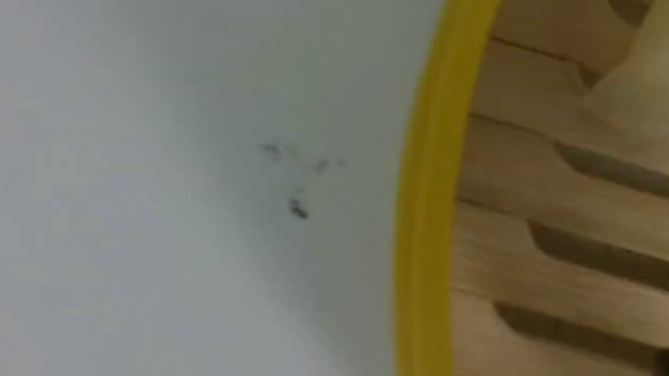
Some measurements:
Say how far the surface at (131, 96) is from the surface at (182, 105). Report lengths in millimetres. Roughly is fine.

10 mm

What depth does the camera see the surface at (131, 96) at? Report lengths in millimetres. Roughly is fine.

196 mm

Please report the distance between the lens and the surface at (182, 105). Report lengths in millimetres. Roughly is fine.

195 mm

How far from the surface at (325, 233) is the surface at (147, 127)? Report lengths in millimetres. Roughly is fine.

42 mm

